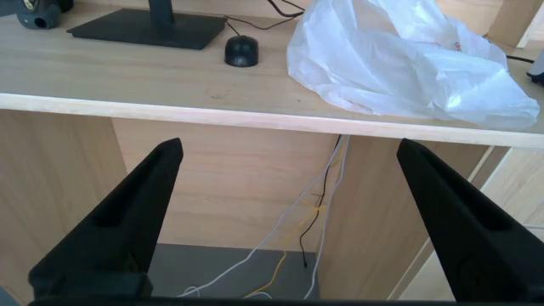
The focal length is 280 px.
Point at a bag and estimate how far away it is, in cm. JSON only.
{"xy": [388, 58], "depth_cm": 26.4}
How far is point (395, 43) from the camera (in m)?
0.253
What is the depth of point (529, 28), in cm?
57.3
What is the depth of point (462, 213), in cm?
8.2
